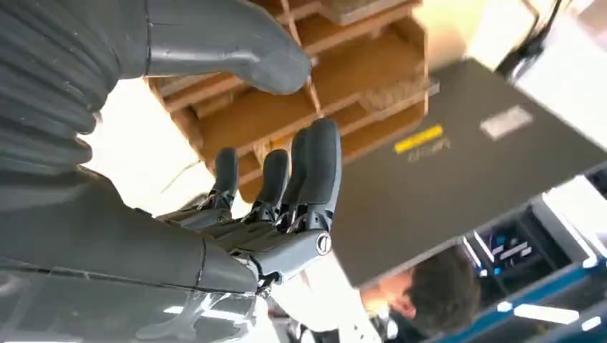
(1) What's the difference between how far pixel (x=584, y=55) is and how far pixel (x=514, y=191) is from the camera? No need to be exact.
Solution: Around 145mm deeper.
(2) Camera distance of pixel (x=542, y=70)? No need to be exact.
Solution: It's 575mm away.
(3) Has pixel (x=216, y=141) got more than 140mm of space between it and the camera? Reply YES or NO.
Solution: YES
